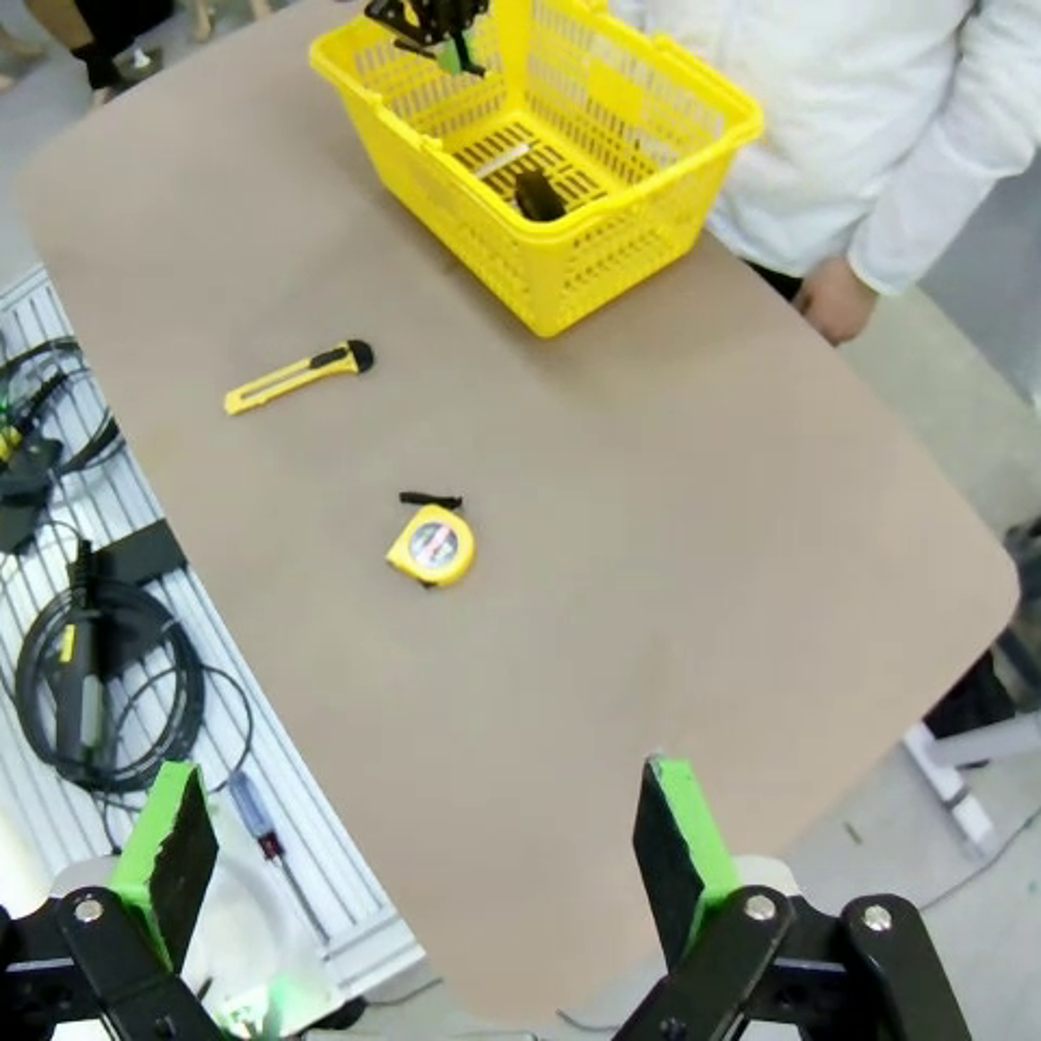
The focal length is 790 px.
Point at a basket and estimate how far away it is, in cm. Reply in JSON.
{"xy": [536, 131], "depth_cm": 78.2}
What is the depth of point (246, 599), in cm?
64.7
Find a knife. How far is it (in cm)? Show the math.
Location: (298, 380)
Edge pixels: (224, 401), (371, 350)
Span in pixels = sqrt((371 - 224)^2 + (401 - 350)^2) = 156 px
Physical span: about 14.5 cm
Distance = focal length * physical span / span in pixels = 790 * 14.5 / 156 = 73.4 cm
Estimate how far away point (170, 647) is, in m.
0.79
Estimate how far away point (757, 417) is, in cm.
64.1
